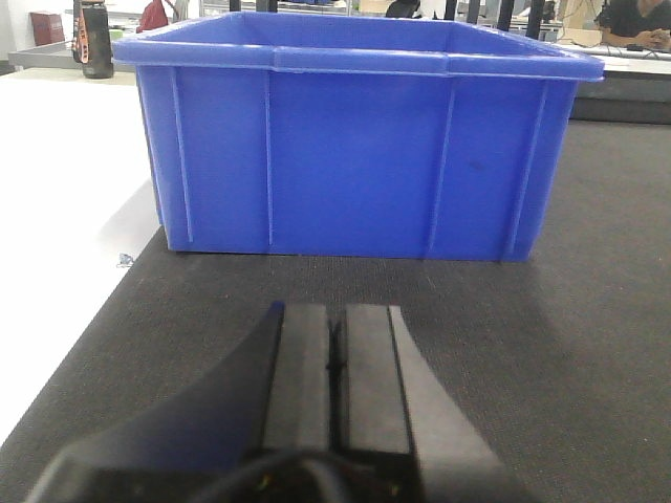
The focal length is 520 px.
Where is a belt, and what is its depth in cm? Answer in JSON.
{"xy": [587, 347], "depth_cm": 34.8}
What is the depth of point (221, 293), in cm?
38.6
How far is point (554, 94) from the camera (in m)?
0.387
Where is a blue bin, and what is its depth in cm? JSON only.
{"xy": [356, 147], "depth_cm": 39.9}
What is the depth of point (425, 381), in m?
0.089
